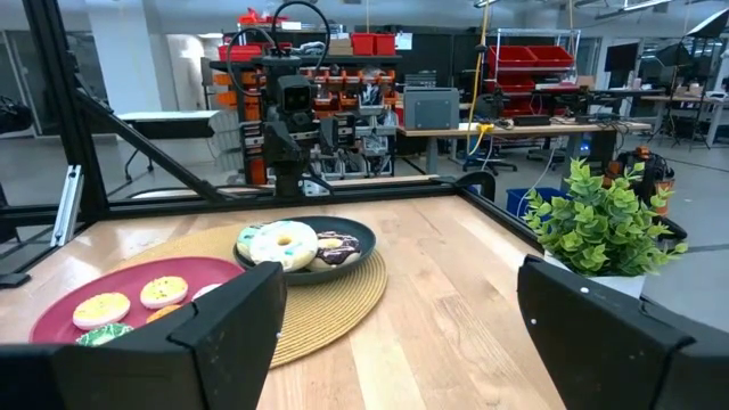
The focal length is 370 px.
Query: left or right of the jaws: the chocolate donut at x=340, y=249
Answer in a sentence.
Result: I'm going with left.
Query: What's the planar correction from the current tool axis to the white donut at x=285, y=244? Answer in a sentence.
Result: The sideways and vertical offset from the gripper's axis to the white donut at x=285, y=244 is 0.115 metres to the left and 0.155 metres down.
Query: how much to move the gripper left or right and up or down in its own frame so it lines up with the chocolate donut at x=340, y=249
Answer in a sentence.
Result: The gripper should go 0.046 metres to the left and 0.168 metres down.
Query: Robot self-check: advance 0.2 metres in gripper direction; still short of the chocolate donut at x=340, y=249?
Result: Yep.
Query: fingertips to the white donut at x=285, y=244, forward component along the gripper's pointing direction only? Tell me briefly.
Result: 0.329 metres or so.
